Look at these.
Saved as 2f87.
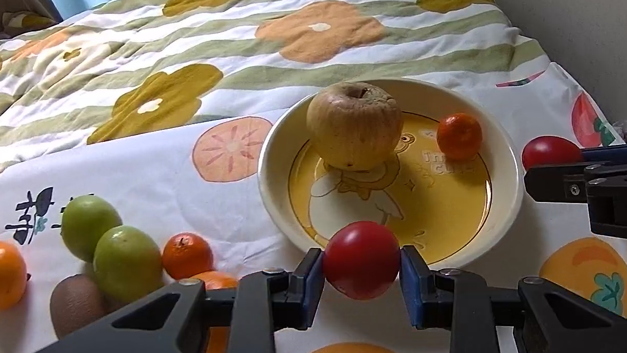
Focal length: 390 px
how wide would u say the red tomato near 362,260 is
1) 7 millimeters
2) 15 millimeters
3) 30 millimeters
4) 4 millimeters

3

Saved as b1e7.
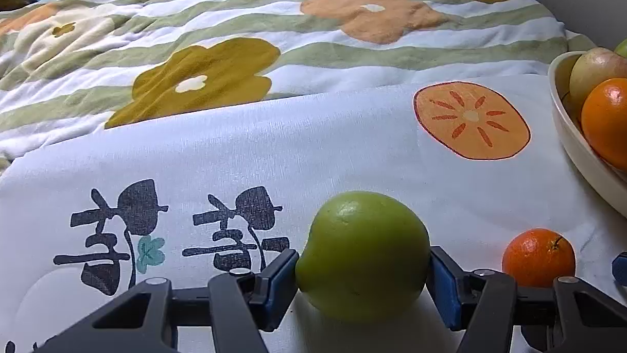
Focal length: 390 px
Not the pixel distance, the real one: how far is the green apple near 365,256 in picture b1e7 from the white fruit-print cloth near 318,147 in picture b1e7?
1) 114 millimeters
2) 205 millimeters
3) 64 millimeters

1

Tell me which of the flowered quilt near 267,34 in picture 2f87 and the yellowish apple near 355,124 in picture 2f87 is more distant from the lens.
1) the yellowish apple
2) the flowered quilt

2

